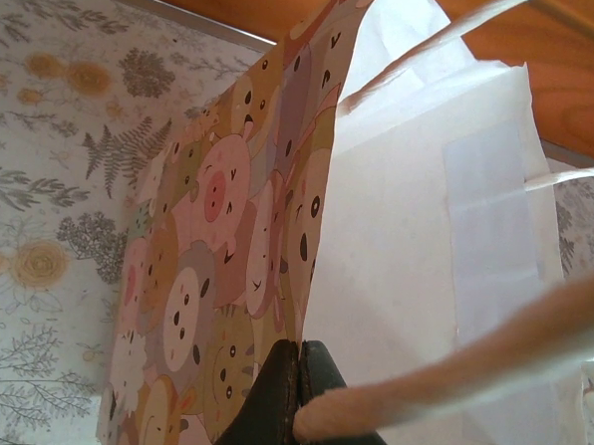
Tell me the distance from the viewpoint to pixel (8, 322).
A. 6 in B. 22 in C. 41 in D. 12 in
D. 12 in
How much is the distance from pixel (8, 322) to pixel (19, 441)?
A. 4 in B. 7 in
A. 4 in
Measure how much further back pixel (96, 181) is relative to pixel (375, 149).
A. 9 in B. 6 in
B. 6 in
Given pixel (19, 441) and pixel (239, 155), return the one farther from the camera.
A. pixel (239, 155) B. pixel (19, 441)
B. pixel (19, 441)
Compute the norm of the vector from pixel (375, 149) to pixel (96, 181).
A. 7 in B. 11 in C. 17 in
B. 11 in
